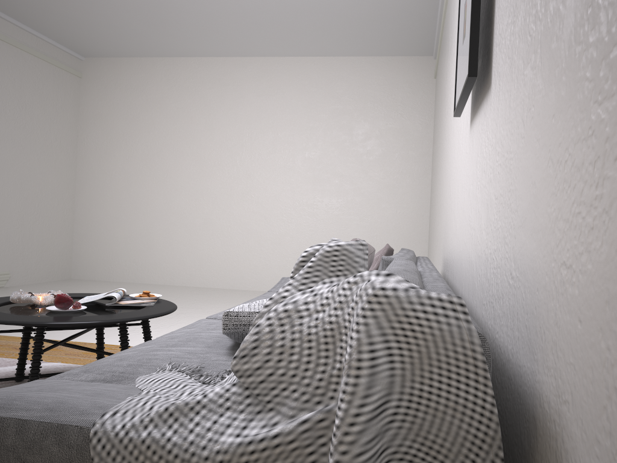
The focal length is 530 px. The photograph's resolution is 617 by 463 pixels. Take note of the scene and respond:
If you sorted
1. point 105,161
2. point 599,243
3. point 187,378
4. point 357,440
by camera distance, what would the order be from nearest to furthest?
point 599,243, point 357,440, point 187,378, point 105,161

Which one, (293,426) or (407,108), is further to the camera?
(407,108)

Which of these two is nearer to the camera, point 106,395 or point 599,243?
point 599,243

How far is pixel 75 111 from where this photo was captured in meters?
7.67

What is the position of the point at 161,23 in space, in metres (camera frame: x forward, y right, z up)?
(6.30, -1.98, 2.46)

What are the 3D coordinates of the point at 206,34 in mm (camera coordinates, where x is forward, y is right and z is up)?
(6586, -1517, 2435)

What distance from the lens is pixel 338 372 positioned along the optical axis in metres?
0.88

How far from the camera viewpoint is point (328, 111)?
719 cm

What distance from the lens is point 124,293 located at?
2803mm

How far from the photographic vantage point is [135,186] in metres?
7.61

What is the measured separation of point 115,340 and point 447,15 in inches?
149

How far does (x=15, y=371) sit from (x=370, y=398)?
2777 mm

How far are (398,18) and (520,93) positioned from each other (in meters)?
5.11

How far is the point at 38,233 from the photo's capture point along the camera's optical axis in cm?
703

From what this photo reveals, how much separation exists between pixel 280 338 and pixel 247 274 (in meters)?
6.48

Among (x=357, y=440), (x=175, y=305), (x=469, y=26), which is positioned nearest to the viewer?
(x=357, y=440)

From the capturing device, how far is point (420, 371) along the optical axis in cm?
85

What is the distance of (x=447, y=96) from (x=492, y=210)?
2773 mm

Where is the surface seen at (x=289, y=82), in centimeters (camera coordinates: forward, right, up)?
(728, -55, 204)

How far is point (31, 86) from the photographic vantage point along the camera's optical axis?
677cm

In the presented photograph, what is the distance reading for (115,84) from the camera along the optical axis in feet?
25.2

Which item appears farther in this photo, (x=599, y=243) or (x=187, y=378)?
(x=187, y=378)

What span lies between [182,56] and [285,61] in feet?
4.86
